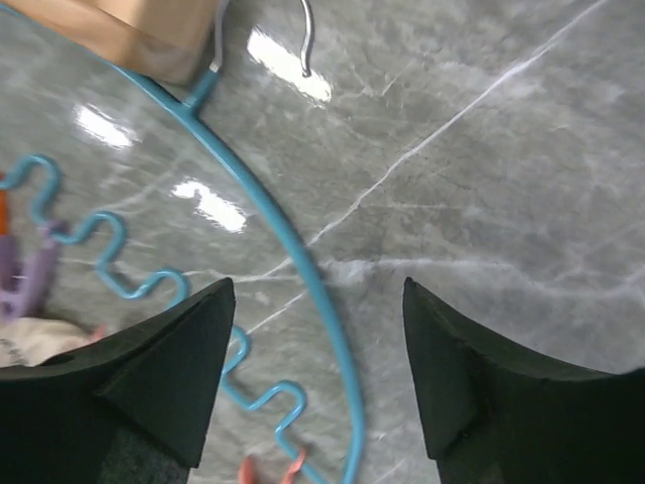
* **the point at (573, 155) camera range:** 0.185 metres
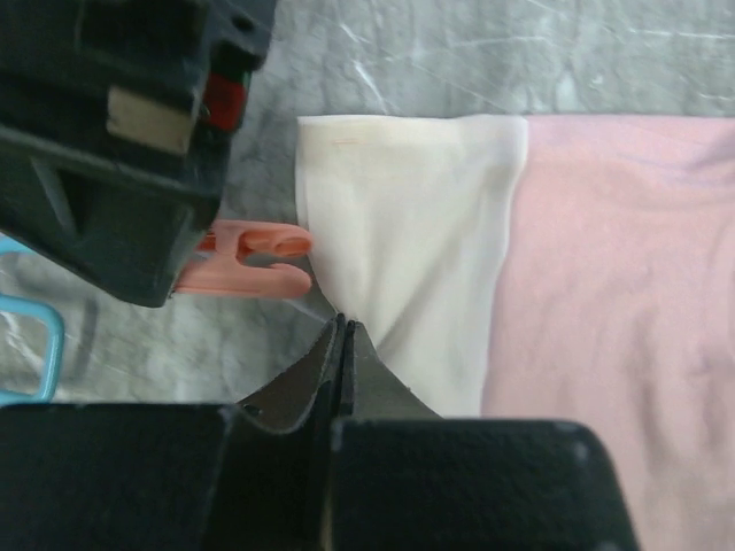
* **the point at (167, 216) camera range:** 0.088 metres
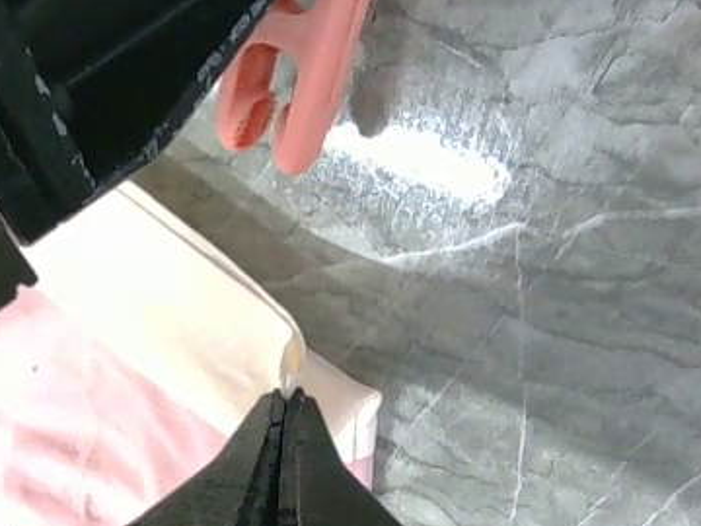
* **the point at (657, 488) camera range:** 0.153 metres
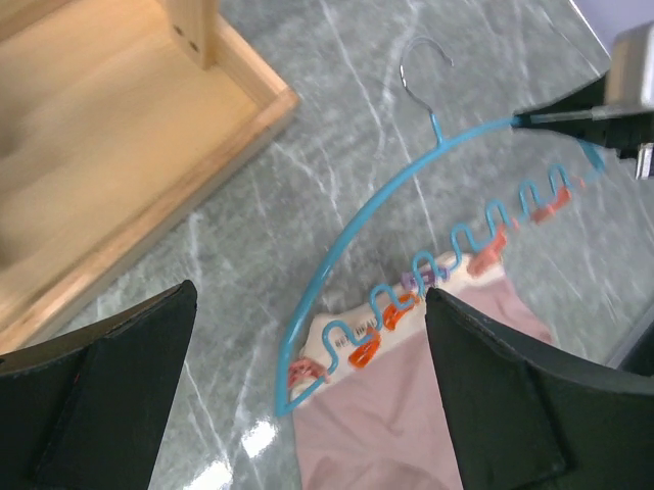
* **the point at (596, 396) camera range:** 0.056 metres
